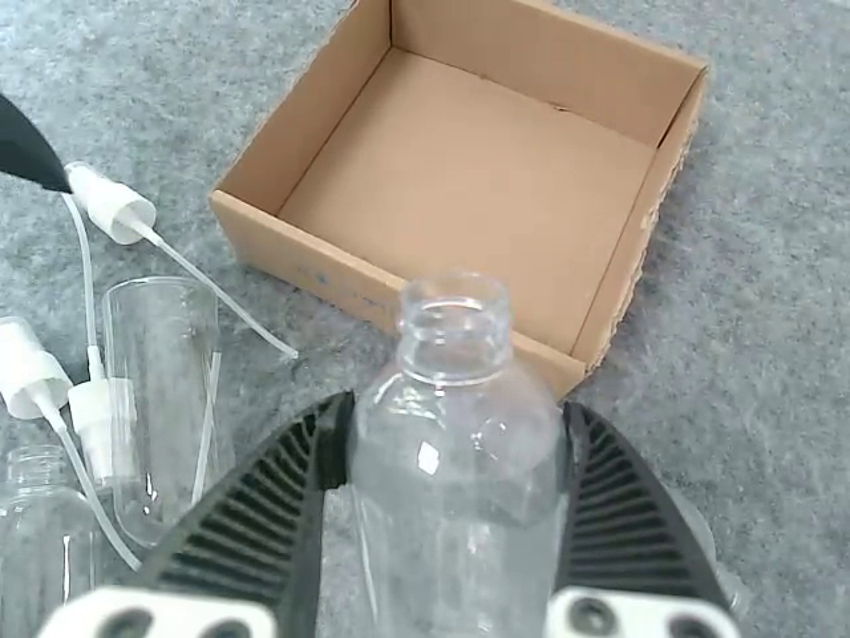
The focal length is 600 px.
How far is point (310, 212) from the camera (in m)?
0.296
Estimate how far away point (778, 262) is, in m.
0.289
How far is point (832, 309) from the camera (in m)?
0.279
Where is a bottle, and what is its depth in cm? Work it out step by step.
Position in the image: (458, 441)
Opposite edges: (349, 455), (565, 455)
Span in the image = 565 − 349 = 216 px
Real span ≈ 4.4 cm
Depth = focal length × real span ÷ span in the image = 600 × 4.4 ÷ 216 = 12.2 cm
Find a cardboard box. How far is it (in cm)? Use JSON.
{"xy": [500, 138], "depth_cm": 31.7}
